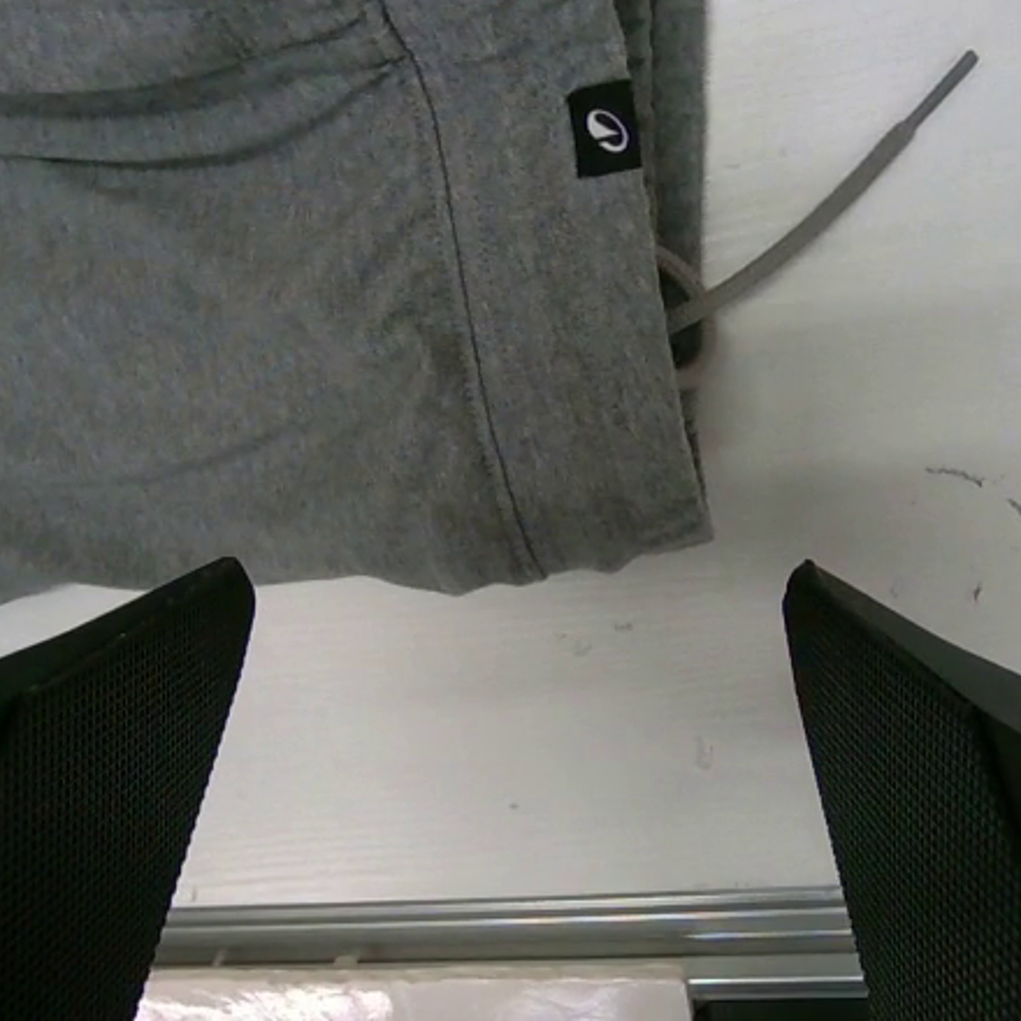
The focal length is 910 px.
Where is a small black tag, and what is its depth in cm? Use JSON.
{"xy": [602, 110], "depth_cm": 18.3}
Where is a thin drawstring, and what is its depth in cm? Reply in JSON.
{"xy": [704, 302], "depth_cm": 22.5}
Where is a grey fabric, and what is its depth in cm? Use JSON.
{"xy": [214, 249], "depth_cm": 23.4}
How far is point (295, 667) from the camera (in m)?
0.30
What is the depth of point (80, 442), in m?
0.26
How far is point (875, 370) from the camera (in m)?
0.23
